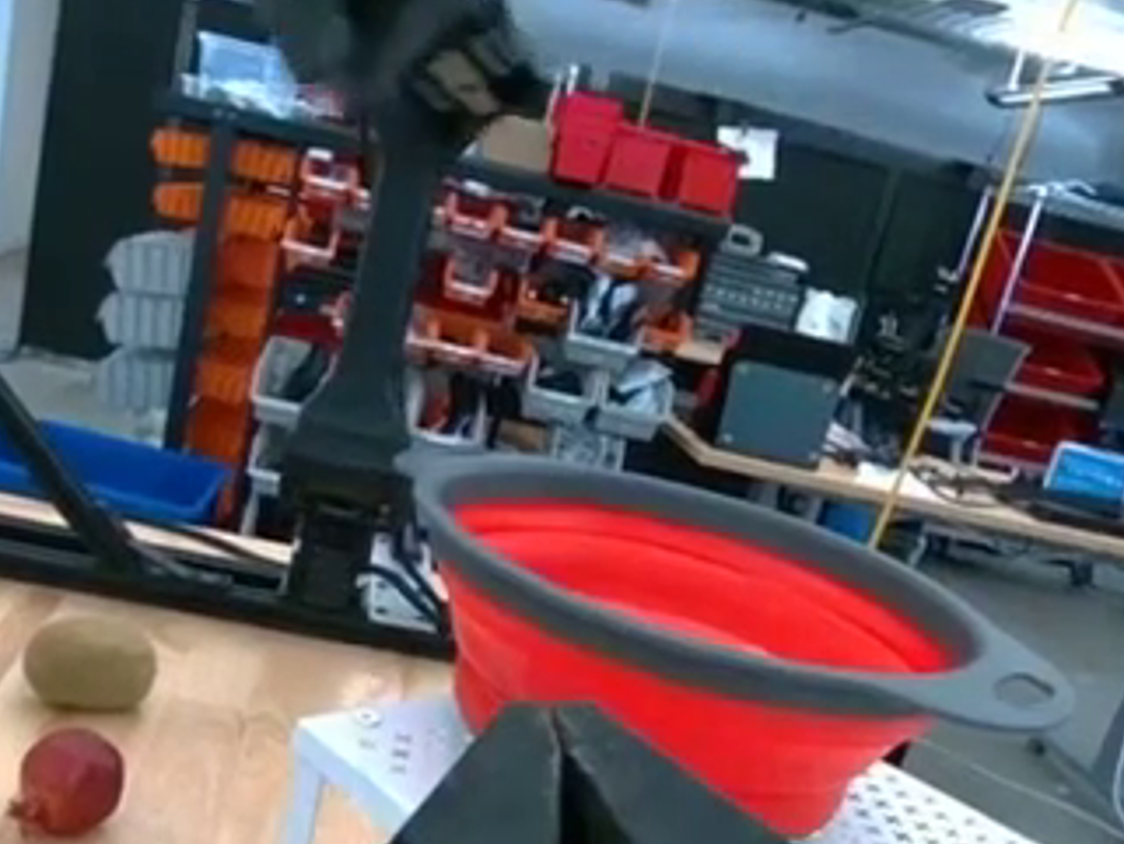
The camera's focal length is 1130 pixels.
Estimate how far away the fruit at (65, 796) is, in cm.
50.4
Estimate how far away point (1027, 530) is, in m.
2.377
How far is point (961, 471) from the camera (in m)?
2.772
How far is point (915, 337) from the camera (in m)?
4.769
